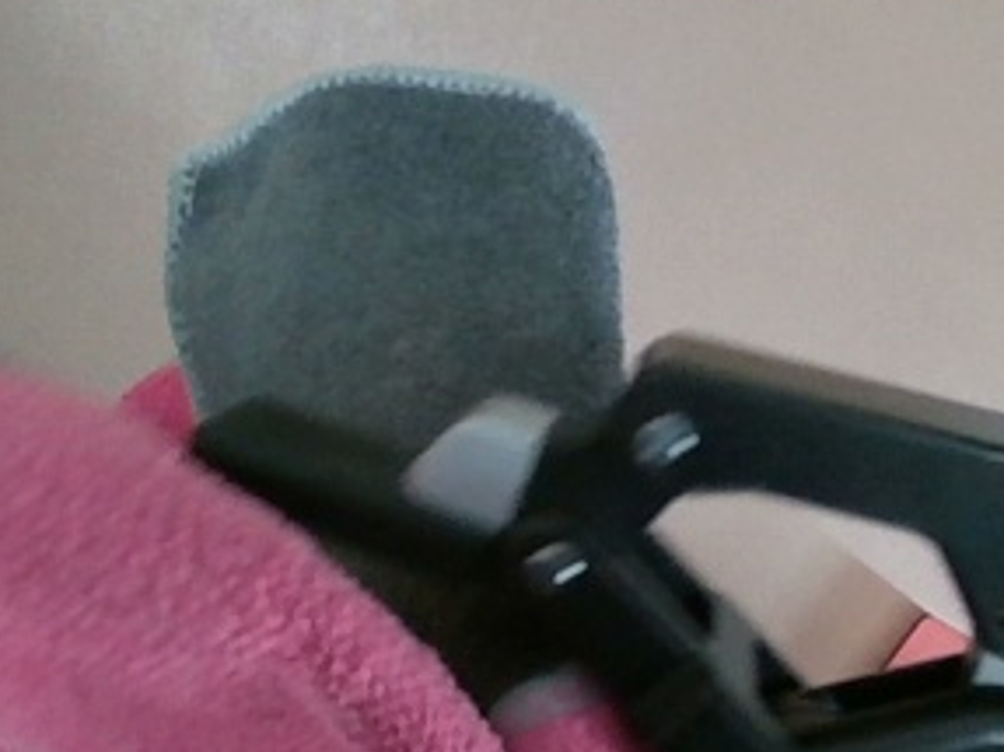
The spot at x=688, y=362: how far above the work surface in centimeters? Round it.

Approximately 37 centimeters.

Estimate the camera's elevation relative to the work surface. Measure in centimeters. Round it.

Approximately 48 centimeters.

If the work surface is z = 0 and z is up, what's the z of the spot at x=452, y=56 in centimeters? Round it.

Approximately 0 centimeters.

